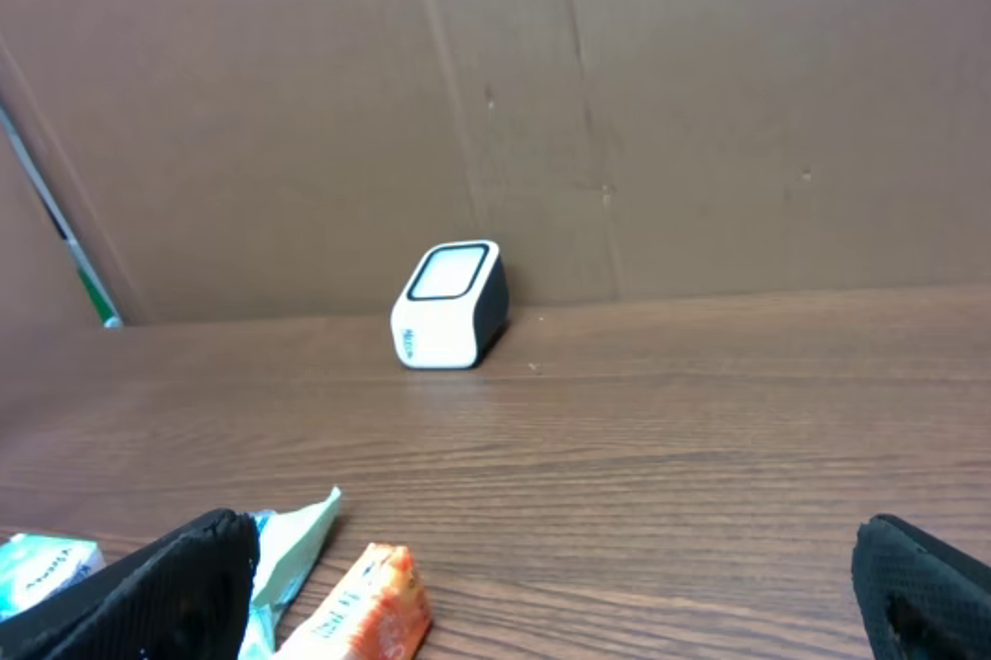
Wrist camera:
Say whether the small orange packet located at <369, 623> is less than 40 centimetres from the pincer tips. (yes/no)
Yes.
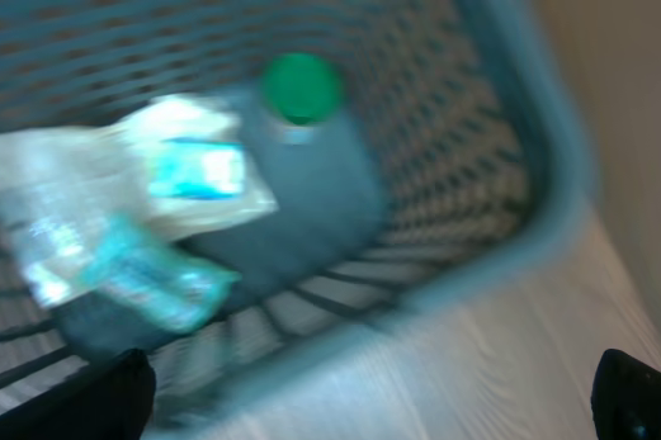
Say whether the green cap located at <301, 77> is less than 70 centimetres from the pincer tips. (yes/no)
Yes.
